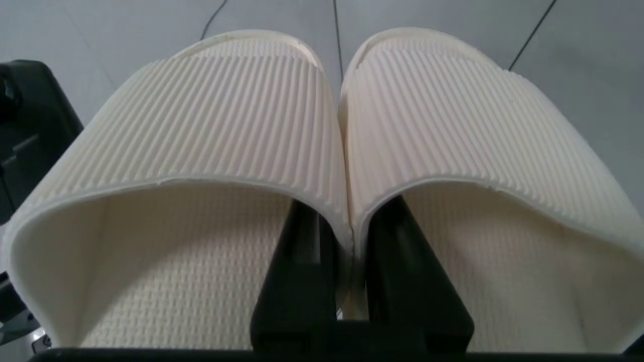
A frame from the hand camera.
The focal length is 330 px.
How far into the scene is the surface at (641, 70), counting from the camera (m)?
Answer: Roughly 0.225m
What is the Euclidean distance between the surface at (534, 72) and the surface at (507, 46) (m)?
Answer: Roughly 0.034m
How far is the surface at (534, 72) from where the picture was taken (m)?
Answer: Roughly 0.294m
Checking: how far is the surface at (507, 46) from my camera right now (m)?
Answer: Roughly 0.302m
The surface at (540, 69) — depth (m)?
Answer: Roughly 0.287m
Kindly provide the distance between the surface at (540, 69) and the surface at (641, 70). Give it in m.
Answer: Roughly 0.071m
